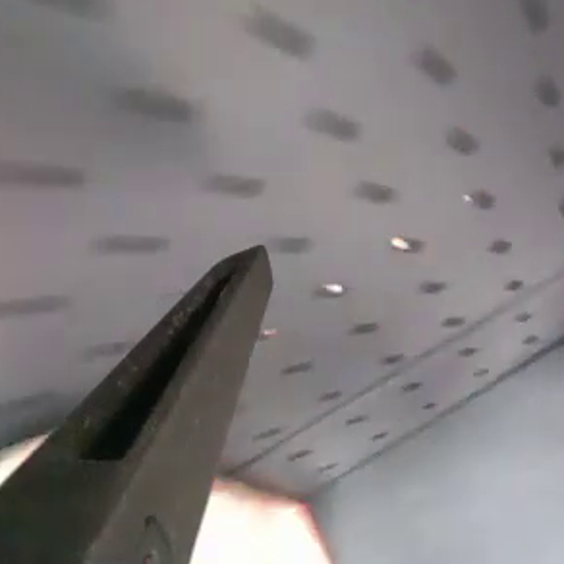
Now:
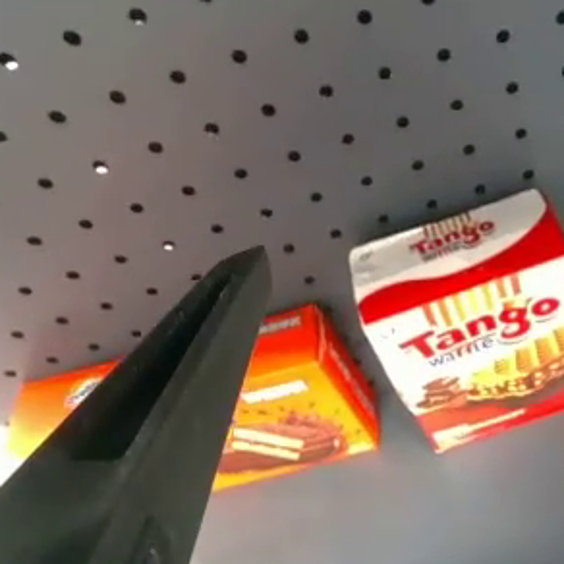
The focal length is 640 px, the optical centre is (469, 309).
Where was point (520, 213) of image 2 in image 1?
hidden
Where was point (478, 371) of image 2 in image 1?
out of view
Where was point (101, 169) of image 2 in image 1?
out of view
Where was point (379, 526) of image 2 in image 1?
out of view
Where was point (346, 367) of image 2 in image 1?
out of view
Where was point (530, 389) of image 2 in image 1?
out of view
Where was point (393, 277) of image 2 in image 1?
out of view
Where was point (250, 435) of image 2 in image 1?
out of view
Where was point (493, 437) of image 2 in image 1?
out of view
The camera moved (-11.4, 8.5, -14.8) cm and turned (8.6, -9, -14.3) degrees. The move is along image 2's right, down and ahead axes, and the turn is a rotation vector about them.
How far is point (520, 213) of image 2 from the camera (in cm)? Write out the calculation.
Same point in image 1: hidden, so can't triangulate
Depth by eye: about 30.3 cm
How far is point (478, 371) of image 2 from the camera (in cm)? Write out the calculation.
Same point in image 1: out of view, so can't triangulate
Depth by eye: about 33.0 cm
